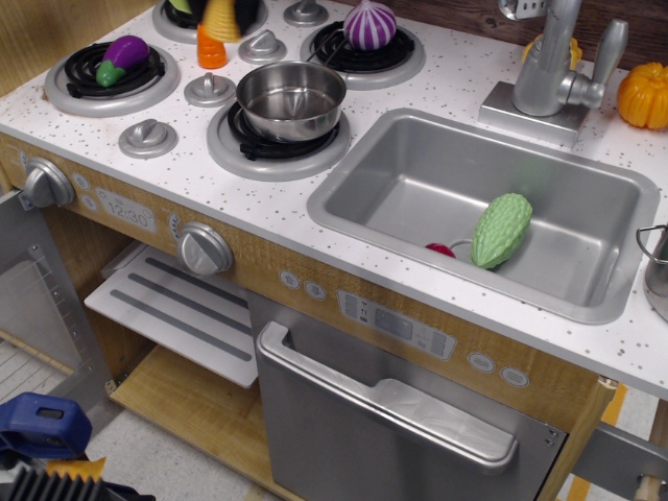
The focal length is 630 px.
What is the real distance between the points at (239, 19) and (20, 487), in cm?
39.9
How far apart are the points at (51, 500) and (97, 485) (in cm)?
5.3
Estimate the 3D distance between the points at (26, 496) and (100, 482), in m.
0.053
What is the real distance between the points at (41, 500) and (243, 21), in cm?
42.1
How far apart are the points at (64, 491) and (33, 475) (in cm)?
1.6
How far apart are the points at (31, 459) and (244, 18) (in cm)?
38.5
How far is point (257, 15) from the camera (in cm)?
54.9
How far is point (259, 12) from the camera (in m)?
0.546
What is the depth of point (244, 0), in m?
0.513
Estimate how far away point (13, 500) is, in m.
0.213
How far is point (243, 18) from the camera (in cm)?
52.8
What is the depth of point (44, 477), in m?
0.267
